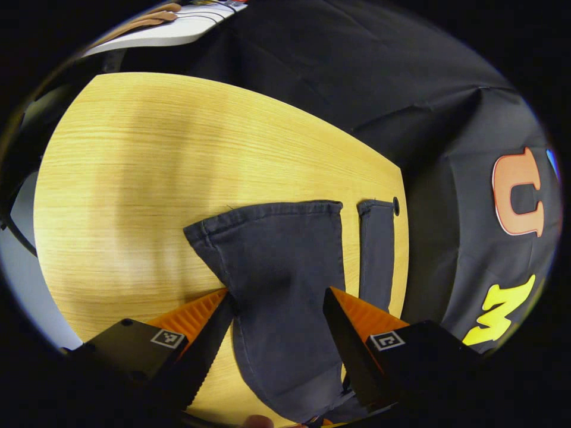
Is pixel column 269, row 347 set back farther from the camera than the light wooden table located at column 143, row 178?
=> Yep
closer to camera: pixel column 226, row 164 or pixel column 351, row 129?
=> Pixel column 226, row 164
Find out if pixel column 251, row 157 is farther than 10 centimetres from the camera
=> Yep
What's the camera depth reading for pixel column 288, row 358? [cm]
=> 15.9 centimetres
